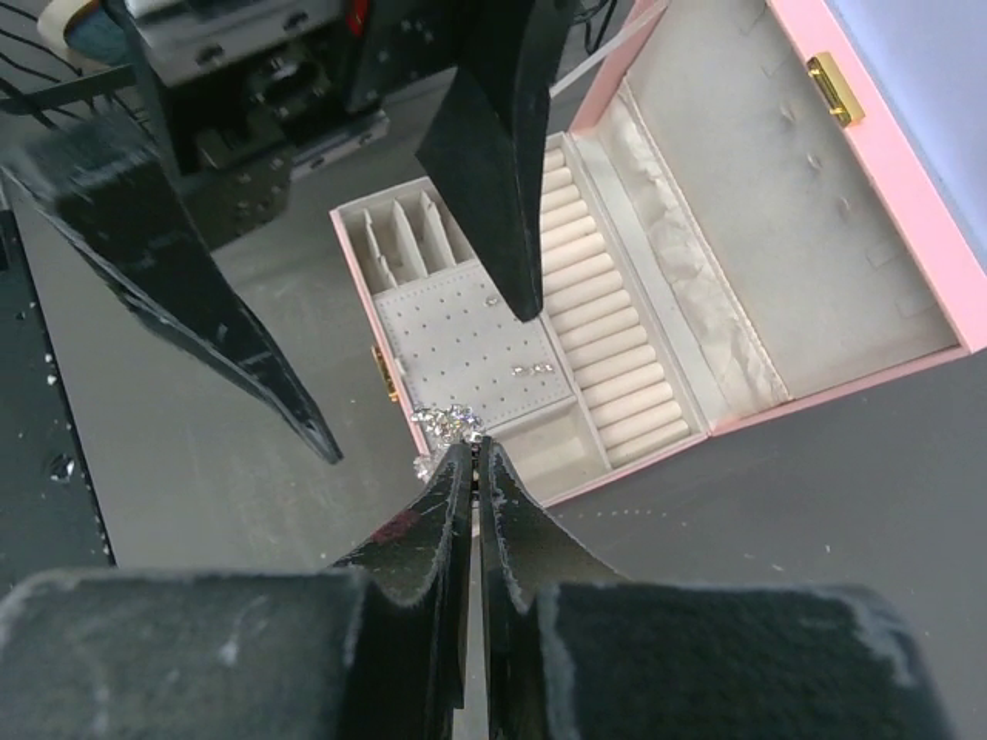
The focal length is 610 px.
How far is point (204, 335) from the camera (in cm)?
14.8
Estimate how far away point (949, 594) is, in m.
0.443
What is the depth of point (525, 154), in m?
0.185
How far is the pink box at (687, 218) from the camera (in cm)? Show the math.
Real span ≈ 28.3 cm
Opposite edges: (374, 332), (907, 139)
Apparent span = √((907 - 374)² + (332 - 139)²) = 567 px
Depth = focal length × real span / apparent span = 610 × 28.3 / 567 = 30.4 cm
